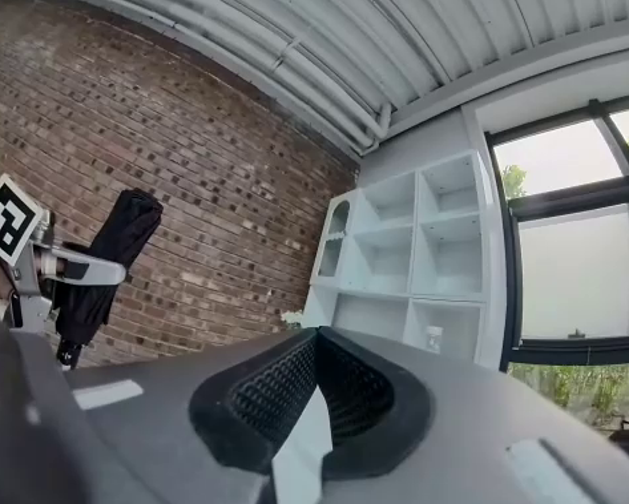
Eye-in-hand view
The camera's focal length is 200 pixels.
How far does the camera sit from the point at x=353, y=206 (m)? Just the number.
1.198

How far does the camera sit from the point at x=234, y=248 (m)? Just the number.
1.154

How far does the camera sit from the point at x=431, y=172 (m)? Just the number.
0.857

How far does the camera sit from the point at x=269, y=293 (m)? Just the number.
1.272

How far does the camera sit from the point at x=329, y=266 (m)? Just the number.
1.222

